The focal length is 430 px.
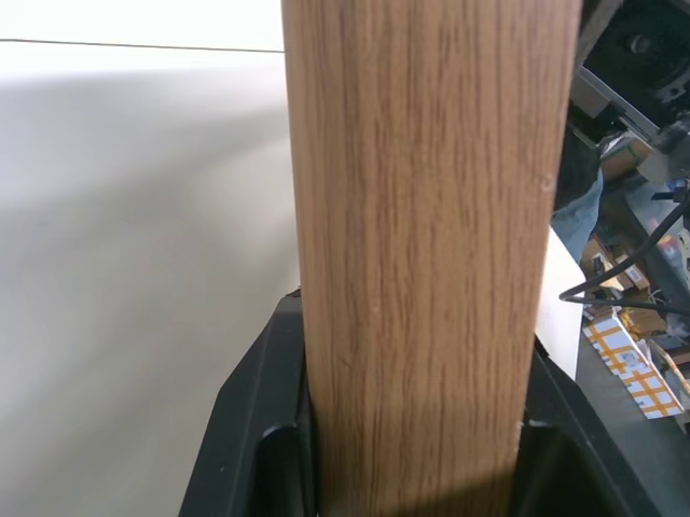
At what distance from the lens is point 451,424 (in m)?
0.060

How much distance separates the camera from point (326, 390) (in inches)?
2.39

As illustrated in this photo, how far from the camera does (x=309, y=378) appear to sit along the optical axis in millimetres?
64

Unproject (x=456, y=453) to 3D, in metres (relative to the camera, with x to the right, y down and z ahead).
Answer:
(0.016, 0.028, 0.061)

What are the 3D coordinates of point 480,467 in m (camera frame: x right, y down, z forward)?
(0.020, 0.031, 0.062)

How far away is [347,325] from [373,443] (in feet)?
0.059

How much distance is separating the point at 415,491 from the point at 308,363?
25mm

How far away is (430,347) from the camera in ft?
0.187

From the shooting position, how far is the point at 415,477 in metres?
0.062

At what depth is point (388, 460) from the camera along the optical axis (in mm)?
61

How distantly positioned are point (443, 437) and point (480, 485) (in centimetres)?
1.1

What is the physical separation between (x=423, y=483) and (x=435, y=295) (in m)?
0.029

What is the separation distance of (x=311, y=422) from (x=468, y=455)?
0.023 metres

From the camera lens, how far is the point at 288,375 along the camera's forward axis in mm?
66

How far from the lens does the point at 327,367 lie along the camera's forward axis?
0.196ft

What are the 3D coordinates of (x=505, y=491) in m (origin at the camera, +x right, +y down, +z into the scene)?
(0.025, 0.036, 0.064)

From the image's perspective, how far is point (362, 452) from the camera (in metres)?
0.061
